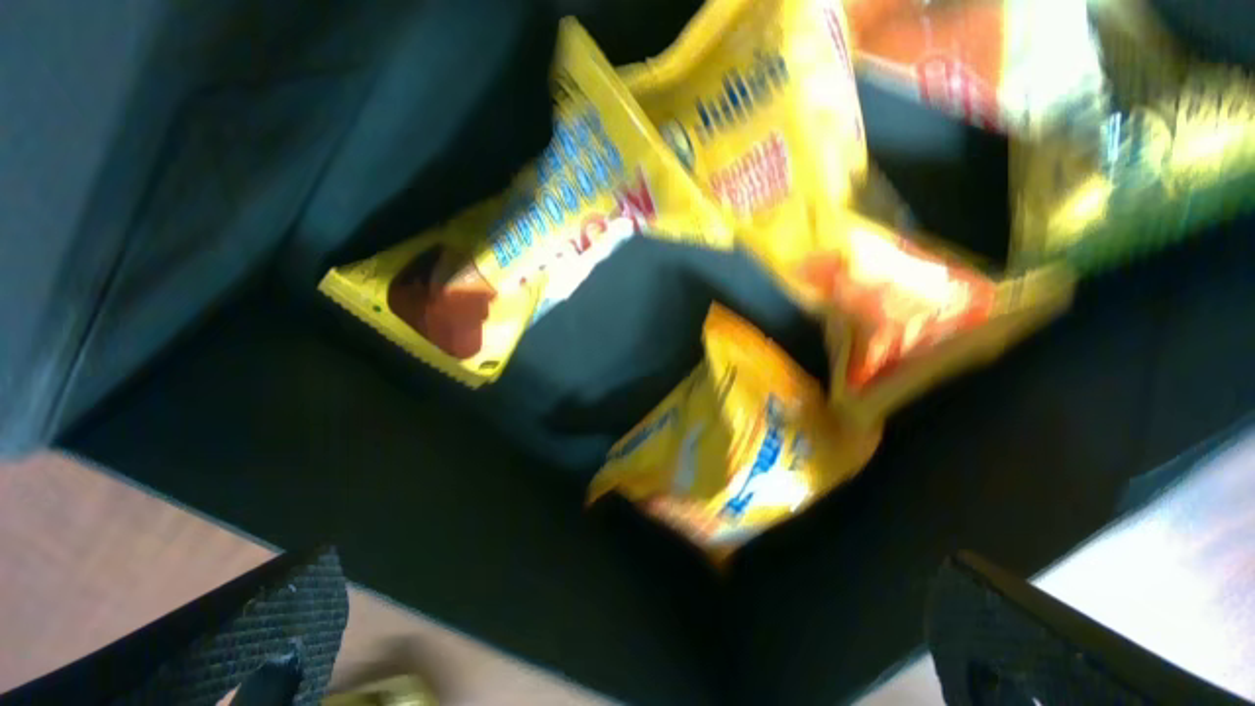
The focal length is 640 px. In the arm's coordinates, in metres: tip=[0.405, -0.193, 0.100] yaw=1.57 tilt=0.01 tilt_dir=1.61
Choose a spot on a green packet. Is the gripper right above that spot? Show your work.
Green packet: at (1134, 173)
Spot straight below the gripper: (626, 312)
Error right in the image ≈ 0.102 m
Error up in the image ≈ 0.051 m
Image right, in the arm's axes = (cos(yaw), sin(yaw)) = (cos(1.57), sin(1.57)) = (0.001, 1.000)
Image up, in the arm's axes = (-sin(yaw), cos(yaw)) = (-1.000, 0.001)
Move = error right × image right + error up × image up = 0.102 × (0.001, 1.000) + 0.051 × (-1.000, 0.001) = (-0.051, 0.102) m
New position = tip + move = (0.405, -0.193) + (-0.051, 0.102) = (0.354, -0.091) m
Length of the move = √((-0.051)² + 0.102²) = 0.114 m
Lined up (within 0.02 m)? 0.114 ≥ 0.02, so no
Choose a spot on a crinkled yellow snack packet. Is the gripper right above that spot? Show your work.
Crinkled yellow snack packet: at (748, 97)
Spot straight below the gripper: (626, 312)
Error right in the image ≈ 0.025 m
Error up in the image ≈ 0.063 m
Image right, in the arm's axes = (cos(yaw), sin(yaw)) = (cos(1.57), sin(1.57)) = (0.001, 1.000)
Image up, in the arm's axes = (-sin(yaw), cos(yaw)) = (-1.000, 0.001)
Move = error right × image right + error up × image up = 0.025 × (0.001, 1.000) + 0.063 × (-1.000, 0.001) = (-0.063, 0.025) m
New position = tip + move = (0.405, -0.193) + (-0.063, 0.025) = (0.342, -0.168) m
Length of the move = √((-0.063)² + 0.025²) = 0.068 m
Lined up (within 0.02 m)? 0.068 ≥ 0.02, so no
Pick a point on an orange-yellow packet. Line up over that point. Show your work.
Orange-yellow packet: at (926, 316)
Spot straight below the gripper: (626, 312)
Error right in the image ≈ 0.069 m
Error up in the image ≈ 0.017 m
Image right, in the arm's axes = (cos(yaw), sin(yaw)) = (cos(1.57), sin(1.57)) = (0.001, 1.000)
Image up, in the arm's axes = (-sin(yaw), cos(yaw)) = (-1.000, 0.001)
Move = error right × image right + error up × image up = 0.069 × (0.001, 1.000) + 0.017 × (-1.000, 0.001) = (-0.017, 0.069) m
New position = tip + move = (0.405, -0.193) + (-0.017, 0.069) = (0.388, -0.124) m
Length of the move = √((-0.017)² + 0.069²) = 0.071 m
Lined up already (within 0.02 m)? 0.071 ≥ 0.02, so no
